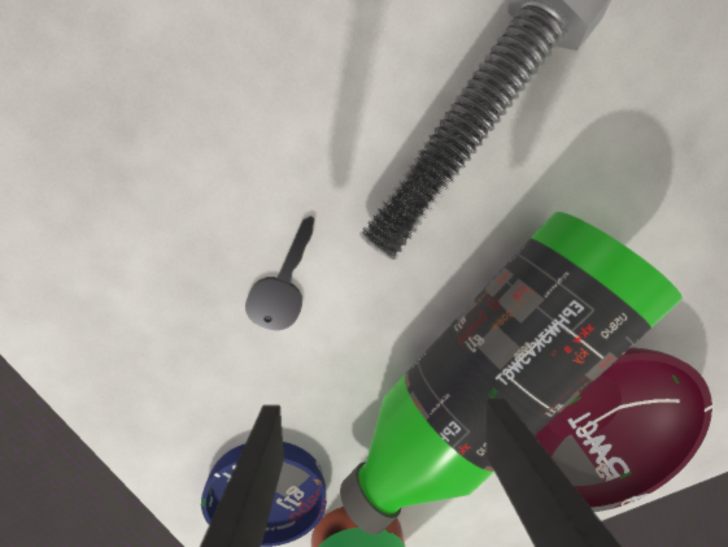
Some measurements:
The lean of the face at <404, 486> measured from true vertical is 57°.
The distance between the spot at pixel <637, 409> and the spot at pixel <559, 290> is 140 millimetres.
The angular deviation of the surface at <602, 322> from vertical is 77°.
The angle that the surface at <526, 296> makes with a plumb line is 25°.
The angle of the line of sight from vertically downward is 23°.
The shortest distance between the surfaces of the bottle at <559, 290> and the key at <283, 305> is 58 millimetres.
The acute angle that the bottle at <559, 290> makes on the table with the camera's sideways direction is 51°.
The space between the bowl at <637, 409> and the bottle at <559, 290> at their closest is 4 millimetres.
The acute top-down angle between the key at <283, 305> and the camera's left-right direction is 64°.
